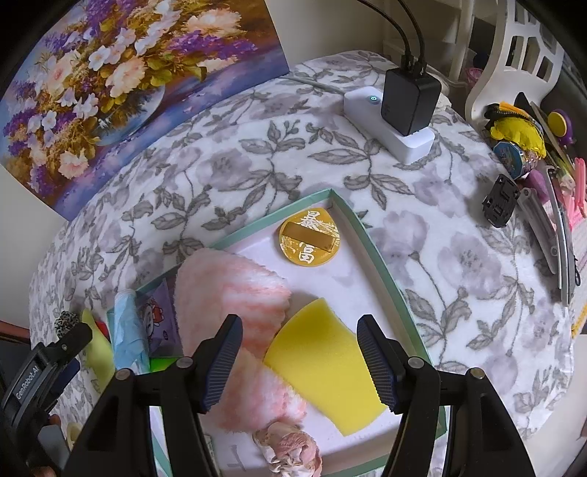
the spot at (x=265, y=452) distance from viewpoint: 13.1 cm.
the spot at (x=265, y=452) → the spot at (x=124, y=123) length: 49.5 cm.
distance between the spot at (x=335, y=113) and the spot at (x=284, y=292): 23.0 cm.
